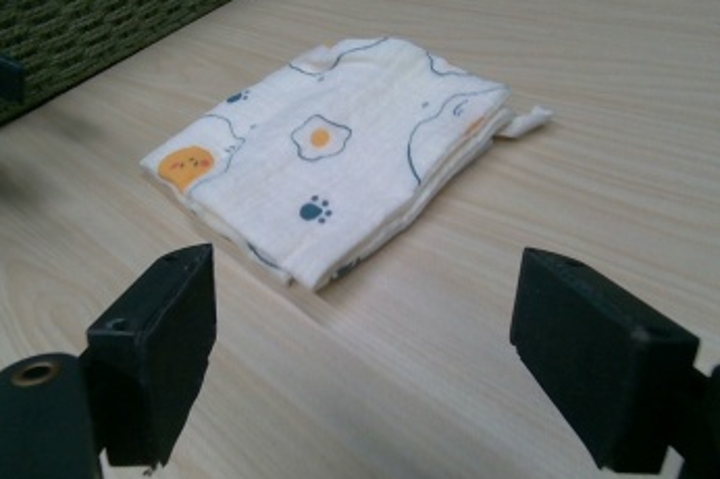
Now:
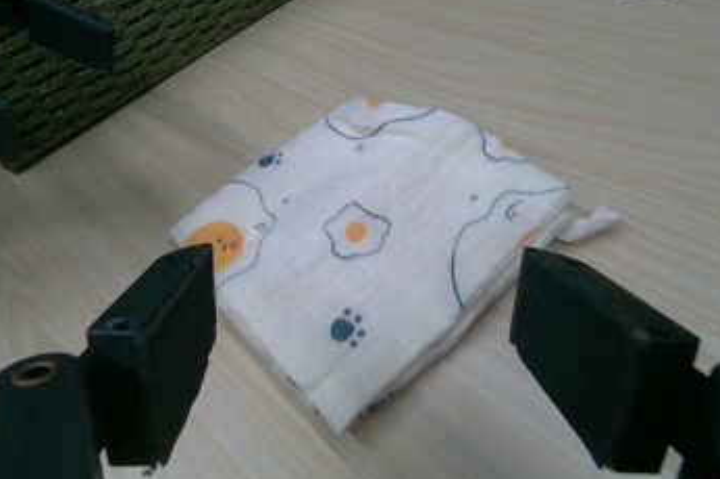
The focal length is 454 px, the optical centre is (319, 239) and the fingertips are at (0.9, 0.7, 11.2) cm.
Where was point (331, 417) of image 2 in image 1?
[302, 276]
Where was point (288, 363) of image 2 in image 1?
[260, 239]
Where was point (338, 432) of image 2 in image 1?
[309, 288]
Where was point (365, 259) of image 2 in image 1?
[329, 159]
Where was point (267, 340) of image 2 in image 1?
[239, 224]
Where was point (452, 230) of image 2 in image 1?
[407, 128]
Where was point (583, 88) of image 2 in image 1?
[517, 33]
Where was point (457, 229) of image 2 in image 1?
[411, 127]
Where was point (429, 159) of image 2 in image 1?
[384, 77]
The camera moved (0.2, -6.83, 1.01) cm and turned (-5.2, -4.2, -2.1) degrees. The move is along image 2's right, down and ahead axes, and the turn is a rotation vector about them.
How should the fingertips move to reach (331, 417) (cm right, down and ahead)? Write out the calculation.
Match in image 1: (302, 276)
Lens distortion: small
Without the rotation = (302, 276) rotated by (5.2, 4.2, 2.1) degrees = (335, 235)
Shift in y = 235 − 417 = -182 px
Pixels from centre = 235 − 239 = -4 px
Depth = (focal length × move down − pixels from centre × move ahead) ÷ shift = (454 × (-6.83) − (-4) × 1.01) ÷ (-182) = (-3100.82 − (-4.04)) ÷ (-182) = -3096.78 ÷ (-182) = 17.0 cm
Right of the camera = (x − centre x) × depth ÷ focal length = (331 − 319) × 17.0 ÷ 454 = 0.4 cm
Down from the camera = (y − centre y) × depth ÷ focal length = (417 − 239) × 17.0 ÷ 454 = 6.7 cm
From the fingertips = (right, down, depth) − fingertips = (0.4, 6.7, 17.0) − (0.9, 0.7, 11.2) = (-0.5, 6.0, 5.8) cm
If I closed now, would that point be between the fingertips? no
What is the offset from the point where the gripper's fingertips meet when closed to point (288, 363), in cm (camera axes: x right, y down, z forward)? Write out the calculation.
Match in image 1: (260, 239)
Lens distortion: small
Without the rotation = (260, 239) rotated by (5.2, 4.2, 2.1) degrees = (294, 196)
Shift in y = 196 − 363 = -167 px
Pixels from centre = 196 − 239 = -43 px
Depth = (focal length × move down − pixels from centre × move ahead) ÷ shift = (454 × (-6.83) − (-43) × 1.01) ÷ (-167) = (-3100.82 − (-43.43)) ÷ (-167) = -3057.39 ÷ (-167) = 18.3 cm
Right of the camera = (x − centre x) × depth ÷ focal length = (288 − 319) × 18.3 ÷ 454 = -1.2 cm
Down from the camera = (y − centre y) × depth ÷ focal length = (363 − 239) × 18.3 ÷ 454 = 5.0 cm
From the fingertips = (right, down, depth) − fingertips = (-1.2, 5.0, 18.3) − (0.9, 0.7, 11.2) = (-2.1, 4.3, 7.1) cm
If I closed now, would that point be between the fingertips? no
